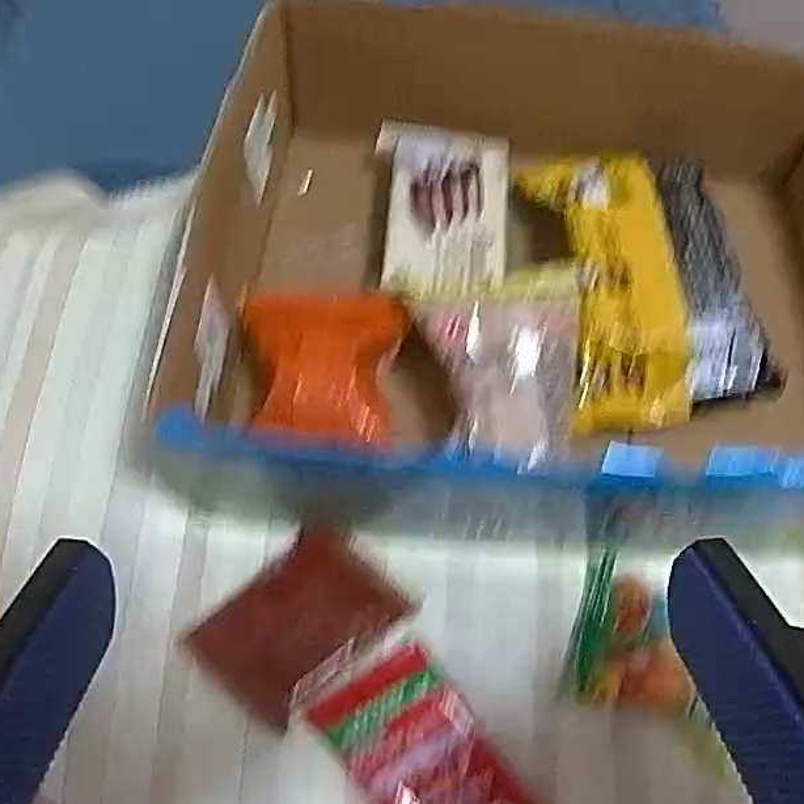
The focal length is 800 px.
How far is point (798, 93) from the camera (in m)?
0.388
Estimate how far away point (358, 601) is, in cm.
32.7
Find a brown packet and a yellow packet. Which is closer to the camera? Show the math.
Brown packet: at (297, 621), depth ~ 32.0 cm
Yellow packet: at (625, 287), depth ~ 37.5 cm
Comparison: 32.0 < 37.5
Closer: brown packet
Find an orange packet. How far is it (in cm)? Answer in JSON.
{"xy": [324, 359], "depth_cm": 34.4}
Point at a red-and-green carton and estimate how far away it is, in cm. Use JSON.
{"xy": [448, 785], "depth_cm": 29.1}
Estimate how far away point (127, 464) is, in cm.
34.4
